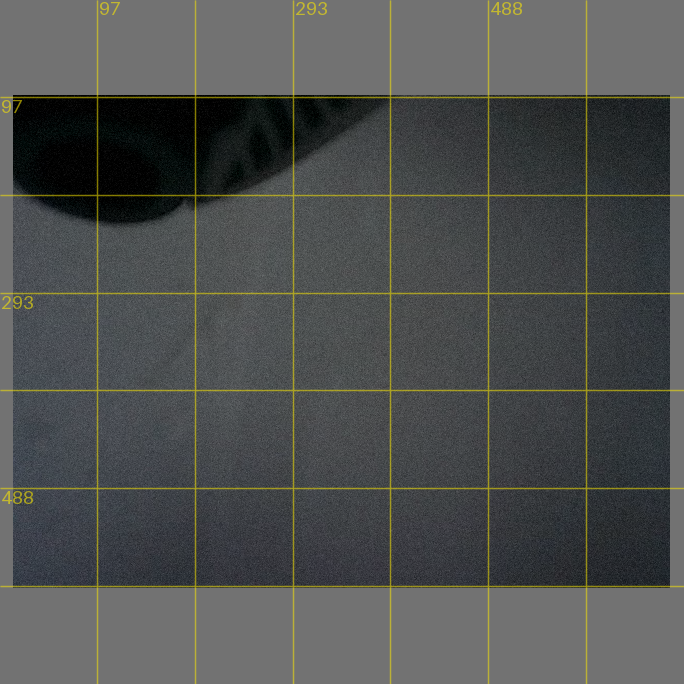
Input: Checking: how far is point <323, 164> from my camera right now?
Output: That's 196 mm.
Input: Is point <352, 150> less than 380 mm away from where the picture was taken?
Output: yes
